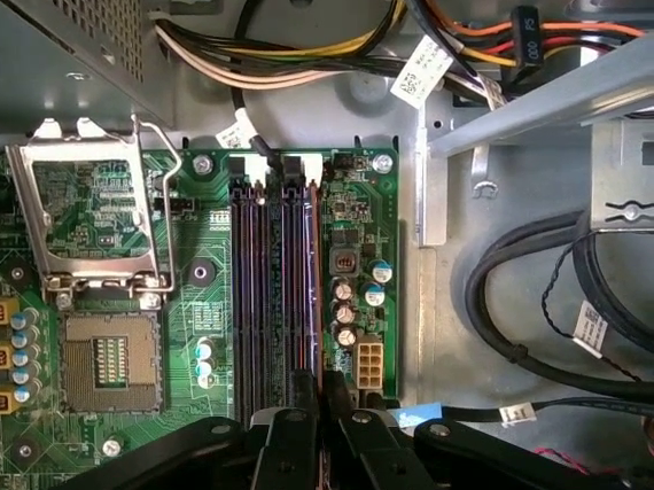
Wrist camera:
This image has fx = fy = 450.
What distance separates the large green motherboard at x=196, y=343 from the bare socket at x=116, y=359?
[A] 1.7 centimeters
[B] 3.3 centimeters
B
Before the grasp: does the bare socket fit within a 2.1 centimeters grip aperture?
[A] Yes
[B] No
B
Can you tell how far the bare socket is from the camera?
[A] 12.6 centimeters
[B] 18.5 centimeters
B
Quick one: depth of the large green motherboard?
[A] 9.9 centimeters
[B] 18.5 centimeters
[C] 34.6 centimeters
B
